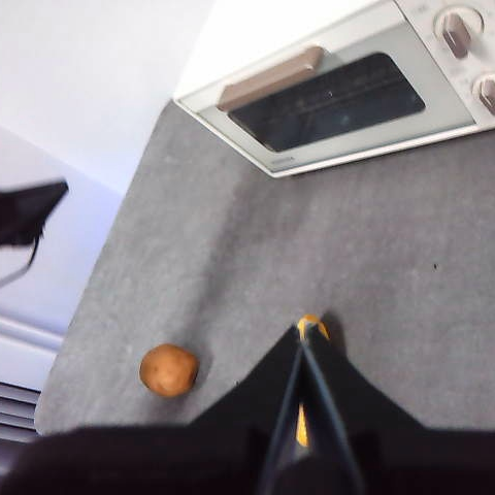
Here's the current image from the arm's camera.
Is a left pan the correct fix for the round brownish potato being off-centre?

Yes

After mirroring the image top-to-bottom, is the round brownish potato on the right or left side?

Left

